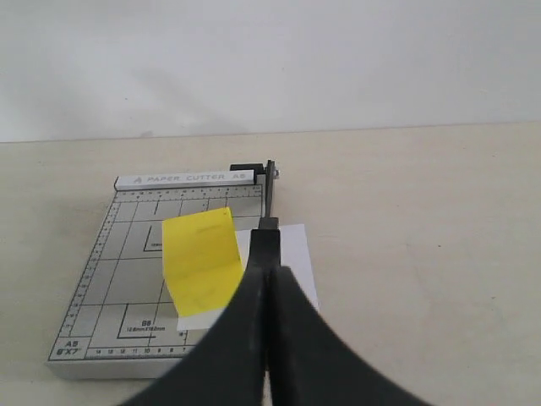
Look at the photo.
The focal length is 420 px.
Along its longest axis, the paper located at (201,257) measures 8.4 cm.
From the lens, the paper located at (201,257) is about 32.9 cm away.
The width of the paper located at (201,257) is 6.0 cm.
